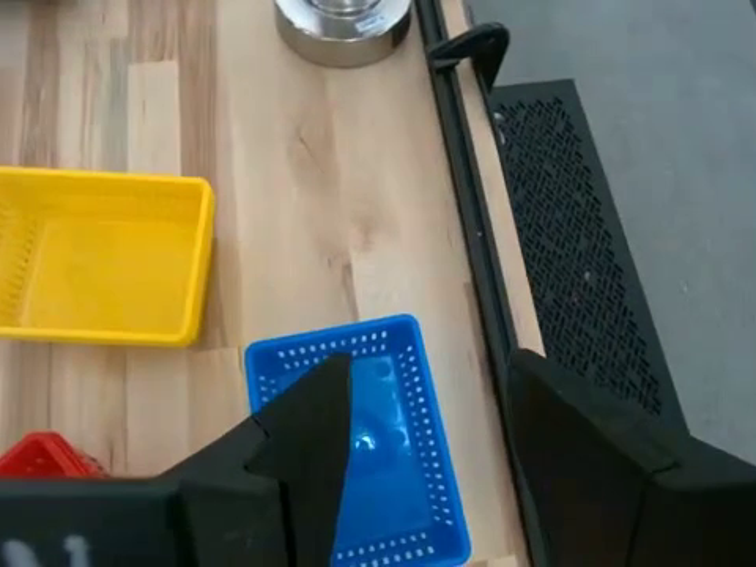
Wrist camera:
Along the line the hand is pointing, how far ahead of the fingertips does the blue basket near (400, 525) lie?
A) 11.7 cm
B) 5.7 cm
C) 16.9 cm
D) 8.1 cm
C

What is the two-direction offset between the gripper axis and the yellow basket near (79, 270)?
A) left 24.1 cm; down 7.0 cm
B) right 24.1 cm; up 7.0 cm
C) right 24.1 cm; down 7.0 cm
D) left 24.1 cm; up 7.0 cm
A

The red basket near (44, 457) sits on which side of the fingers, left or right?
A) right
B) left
B

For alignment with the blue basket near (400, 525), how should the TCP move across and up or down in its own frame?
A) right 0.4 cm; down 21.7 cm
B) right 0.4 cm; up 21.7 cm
A

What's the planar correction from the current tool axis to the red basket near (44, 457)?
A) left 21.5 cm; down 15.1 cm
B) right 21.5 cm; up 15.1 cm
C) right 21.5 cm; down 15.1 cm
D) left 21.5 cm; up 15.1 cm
A

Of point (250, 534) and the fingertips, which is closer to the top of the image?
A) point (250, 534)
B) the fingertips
B

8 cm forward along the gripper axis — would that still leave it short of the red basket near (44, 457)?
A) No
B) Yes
B

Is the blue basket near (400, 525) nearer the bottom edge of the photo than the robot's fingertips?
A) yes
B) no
A

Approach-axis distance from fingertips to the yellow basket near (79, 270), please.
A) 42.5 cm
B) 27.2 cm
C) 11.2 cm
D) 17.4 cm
B

